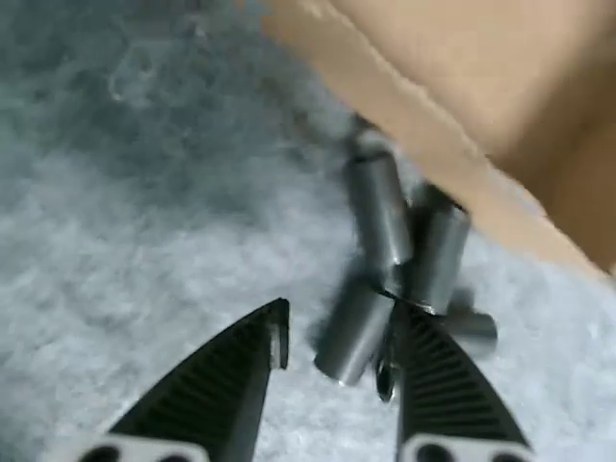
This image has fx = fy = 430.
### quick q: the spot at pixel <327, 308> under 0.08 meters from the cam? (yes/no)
no

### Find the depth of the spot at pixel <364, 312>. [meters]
Approximately 0.148 meters.

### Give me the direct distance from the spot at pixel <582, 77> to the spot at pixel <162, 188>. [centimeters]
Close to 16.0 centimeters.

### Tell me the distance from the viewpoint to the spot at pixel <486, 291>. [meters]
Estimated at 0.176 meters.

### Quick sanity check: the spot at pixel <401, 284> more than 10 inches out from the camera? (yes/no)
no

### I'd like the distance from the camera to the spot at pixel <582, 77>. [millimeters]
167 millimeters or so.

